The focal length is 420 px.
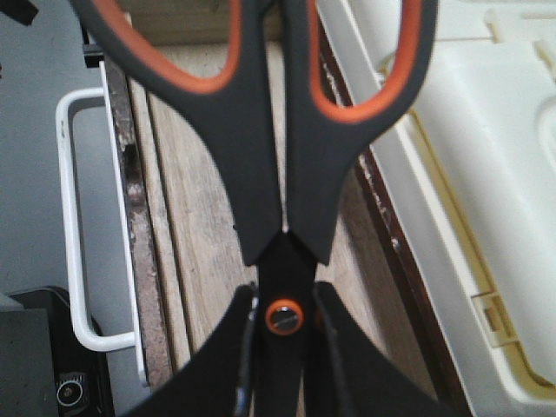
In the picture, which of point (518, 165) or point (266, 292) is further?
point (518, 165)

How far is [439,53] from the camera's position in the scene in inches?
7.83

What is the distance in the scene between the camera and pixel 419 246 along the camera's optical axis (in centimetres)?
20.9

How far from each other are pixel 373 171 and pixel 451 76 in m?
0.06

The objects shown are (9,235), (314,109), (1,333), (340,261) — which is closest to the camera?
(314,109)

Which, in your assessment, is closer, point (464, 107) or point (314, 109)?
point (314, 109)

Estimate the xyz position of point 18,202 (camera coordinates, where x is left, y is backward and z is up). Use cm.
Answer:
(70.6, -115.5, -1.0)

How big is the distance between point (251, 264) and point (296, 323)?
18 mm

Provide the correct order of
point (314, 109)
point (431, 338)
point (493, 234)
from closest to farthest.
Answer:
point (314, 109)
point (493, 234)
point (431, 338)

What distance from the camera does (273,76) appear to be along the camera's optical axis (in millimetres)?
318

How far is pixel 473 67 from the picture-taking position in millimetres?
197

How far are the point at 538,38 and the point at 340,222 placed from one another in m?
0.16

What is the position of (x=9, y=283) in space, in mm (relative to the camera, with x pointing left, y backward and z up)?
(671, -1061, -209)

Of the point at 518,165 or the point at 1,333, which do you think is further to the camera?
the point at 1,333

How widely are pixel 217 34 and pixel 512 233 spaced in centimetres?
26.6

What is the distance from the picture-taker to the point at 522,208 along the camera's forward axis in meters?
0.17

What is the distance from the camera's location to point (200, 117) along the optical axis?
86 mm

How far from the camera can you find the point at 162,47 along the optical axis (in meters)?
0.33

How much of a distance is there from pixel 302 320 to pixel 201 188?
8.33 inches

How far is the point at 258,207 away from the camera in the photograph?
9.3 cm

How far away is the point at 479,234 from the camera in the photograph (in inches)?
7.10

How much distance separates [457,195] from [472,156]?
0.02 meters

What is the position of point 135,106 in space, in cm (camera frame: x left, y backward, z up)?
(9.3, -27.4, 6.0)
